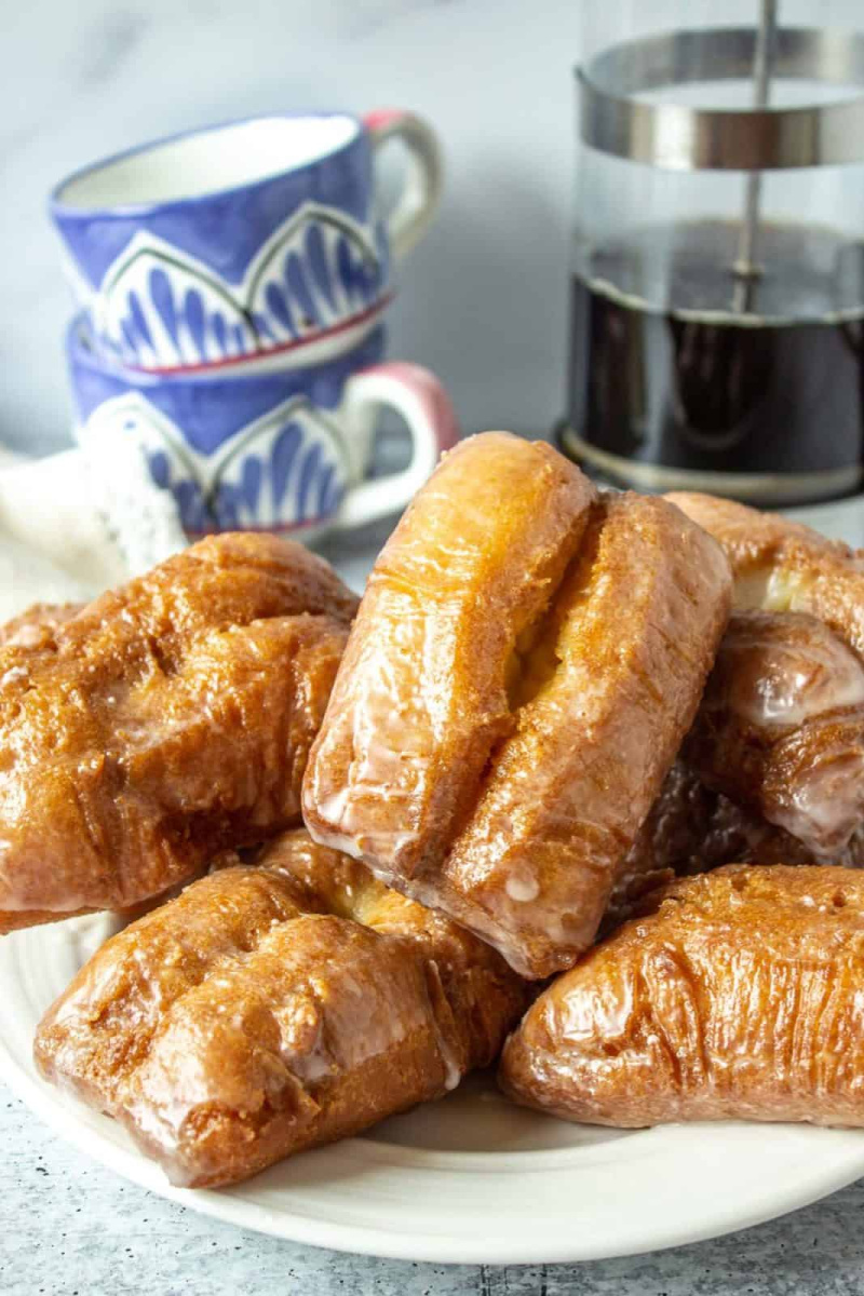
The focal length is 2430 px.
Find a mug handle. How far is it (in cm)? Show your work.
Position in the image: (421, 428)
Endpoints: (374, 520), (415, 364)
Size in the image = √((415 − 374)² + (520 − 364)²) = 161 px
Real size ≈ 4.8 cm
Distance from the camera = focal length × real size / size in the image = 2430 × 4.8 / 161 = 72.4 cm
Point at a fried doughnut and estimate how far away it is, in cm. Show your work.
Position in the image: (517, 693)
Endpoints: (450, 915), (579, 475)
Size in the image = √((579 − 450)² + (915 − 475)²) = 459 px
Real size ≈ 9.0 cm
Distance from the camera = focal length × real size / size in the image = 2430 × 9.0 / 459 = 47.6 cm
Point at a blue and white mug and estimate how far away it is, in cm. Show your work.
Position in the image: (265, 436)
Endpoints: (78, 421), (450, 445)
Size in the image = √((450 − 78)² + (445 − 421)²) = 373 px
Real size ≈ 11.0 cm
Distance from the camera = focal length × real size / size in the image = 2430 × 11.0 / 373 = 71.7 cm
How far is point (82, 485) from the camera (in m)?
0.691
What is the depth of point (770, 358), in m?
0.692
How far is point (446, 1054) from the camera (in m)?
0.485
